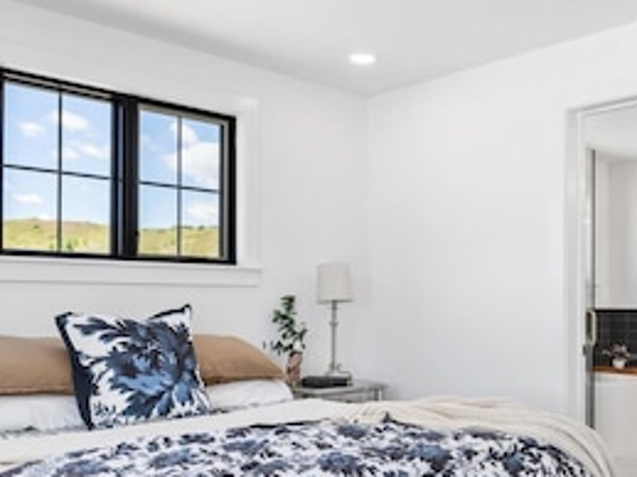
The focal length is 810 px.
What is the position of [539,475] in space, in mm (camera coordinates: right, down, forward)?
(693, 742, 2433)

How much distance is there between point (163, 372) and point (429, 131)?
2.36 metres

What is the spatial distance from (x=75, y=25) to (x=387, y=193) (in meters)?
2.03

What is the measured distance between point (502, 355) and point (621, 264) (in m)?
3.22

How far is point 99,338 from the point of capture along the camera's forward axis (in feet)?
10.6

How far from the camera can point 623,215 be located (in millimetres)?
7084

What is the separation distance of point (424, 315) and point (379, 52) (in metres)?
1.53

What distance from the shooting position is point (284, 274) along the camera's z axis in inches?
188

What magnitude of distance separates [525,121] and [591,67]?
1.52ft

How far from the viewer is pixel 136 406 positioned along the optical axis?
3.15 m

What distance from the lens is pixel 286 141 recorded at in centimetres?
486

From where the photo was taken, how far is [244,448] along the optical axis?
2237 millimetres

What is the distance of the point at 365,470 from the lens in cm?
211

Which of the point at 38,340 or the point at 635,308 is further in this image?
the point at 635,308

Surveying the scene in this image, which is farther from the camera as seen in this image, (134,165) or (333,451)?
(134,165)

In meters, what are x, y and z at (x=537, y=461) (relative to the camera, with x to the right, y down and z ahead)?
(0.70, 0.71, 2.48)

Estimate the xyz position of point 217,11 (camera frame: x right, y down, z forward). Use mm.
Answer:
(-447, -1035, 3896)

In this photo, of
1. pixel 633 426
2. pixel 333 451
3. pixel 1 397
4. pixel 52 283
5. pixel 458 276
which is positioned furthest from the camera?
pixel 633 426

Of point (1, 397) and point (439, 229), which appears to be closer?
point (1, 397)

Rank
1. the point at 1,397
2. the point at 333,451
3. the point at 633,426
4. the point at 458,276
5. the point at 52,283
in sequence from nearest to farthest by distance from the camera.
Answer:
1. the point at 333,451
2. the point at 1,397
3. the point at 52,283
4. the point at 458,276
5. the point at 633,426

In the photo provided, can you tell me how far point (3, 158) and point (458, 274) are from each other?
2412 mm

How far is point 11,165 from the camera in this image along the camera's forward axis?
3.90 metres

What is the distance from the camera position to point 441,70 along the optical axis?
470cm
